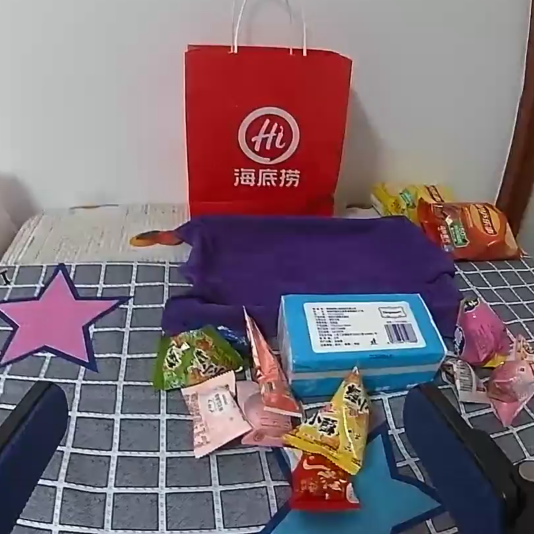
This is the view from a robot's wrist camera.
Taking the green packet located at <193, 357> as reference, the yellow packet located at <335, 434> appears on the right side in the photo.
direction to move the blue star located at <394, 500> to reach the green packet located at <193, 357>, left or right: left
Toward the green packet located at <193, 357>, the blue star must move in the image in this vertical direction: up.
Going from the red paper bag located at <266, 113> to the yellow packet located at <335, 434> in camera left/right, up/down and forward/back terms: 0.037 m right, 0.338 m down and 0.222 m back.
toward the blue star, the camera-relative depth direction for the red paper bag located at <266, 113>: closer
